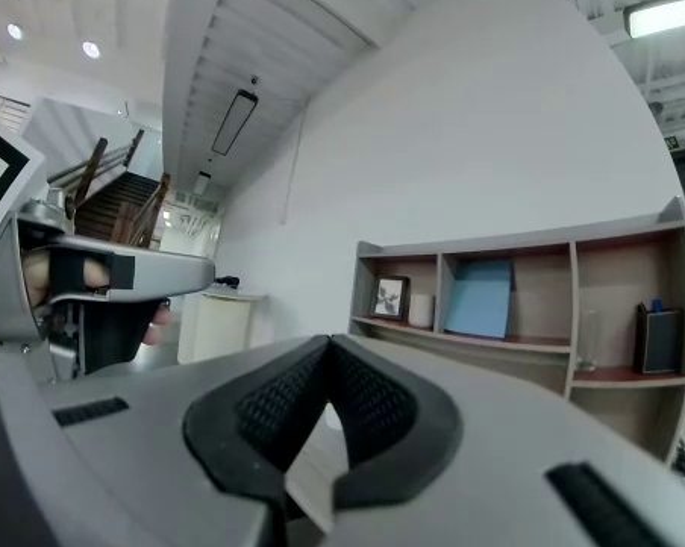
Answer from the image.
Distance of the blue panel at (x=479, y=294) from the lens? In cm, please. 56.2
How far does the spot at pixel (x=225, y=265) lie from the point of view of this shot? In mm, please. 3032
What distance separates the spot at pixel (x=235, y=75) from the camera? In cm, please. 145.8
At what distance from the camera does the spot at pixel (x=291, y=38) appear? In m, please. 1.125
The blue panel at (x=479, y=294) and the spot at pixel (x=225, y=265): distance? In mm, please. 3200
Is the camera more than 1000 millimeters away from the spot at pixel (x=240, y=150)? yes
